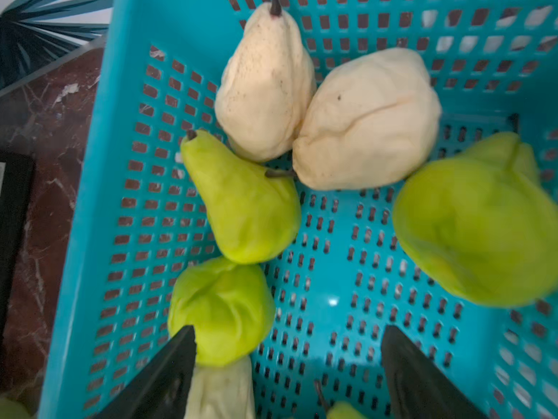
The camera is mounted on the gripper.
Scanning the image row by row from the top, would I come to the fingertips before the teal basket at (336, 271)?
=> no
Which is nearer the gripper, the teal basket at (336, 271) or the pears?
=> pears
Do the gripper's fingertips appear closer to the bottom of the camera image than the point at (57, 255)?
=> yes
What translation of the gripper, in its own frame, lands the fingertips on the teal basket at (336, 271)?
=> right by 0.037 m; down by 0.040 m; forward by 0.080 m
